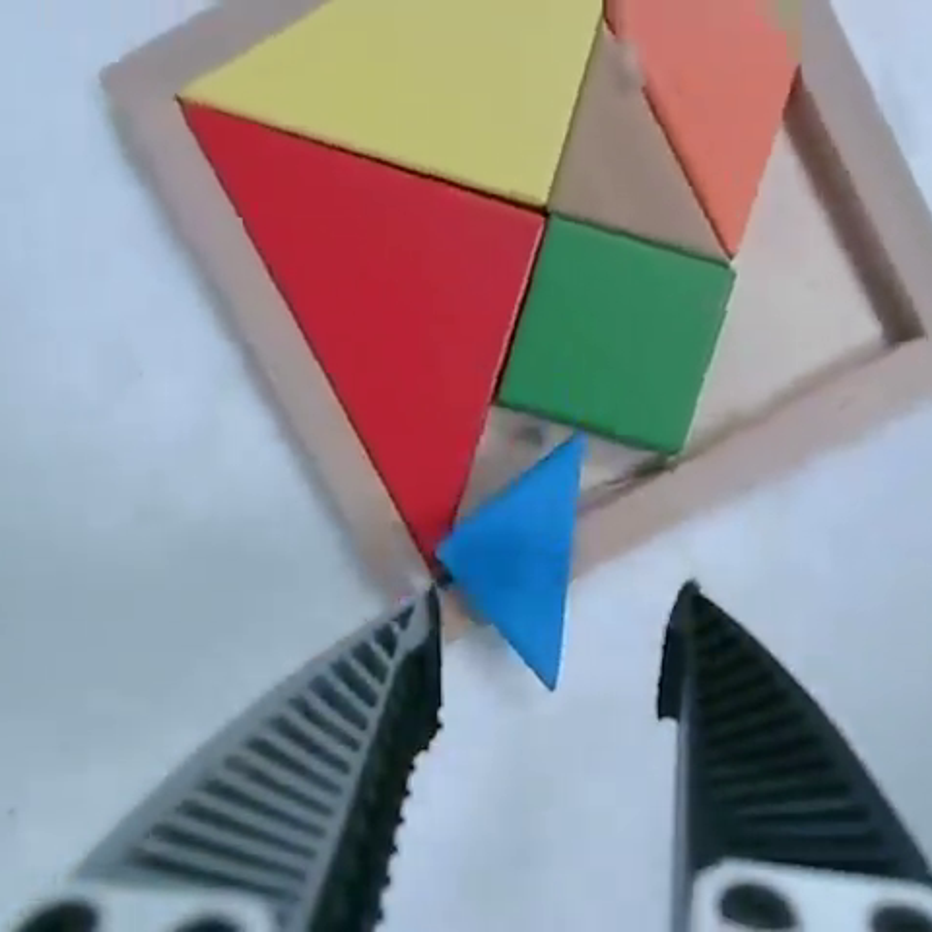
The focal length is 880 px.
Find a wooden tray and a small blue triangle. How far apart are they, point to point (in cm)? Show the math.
Wooden tray: at (845, 191), depth ≈ 15.5 cm
Small blue triangle: at (521, 554), depth ≈ 15.3 cm
Gap across the image ≈ 8.5 cm
Depth gap = 15.5 - 15.3 = 0.2 cm
Straight-line distance = √(gap across the image² + depth gap²) = √(8.5² + 0.2²) = 8.5 cm
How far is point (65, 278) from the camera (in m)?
0.165
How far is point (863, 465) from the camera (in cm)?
16.5
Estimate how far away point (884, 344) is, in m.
0.160
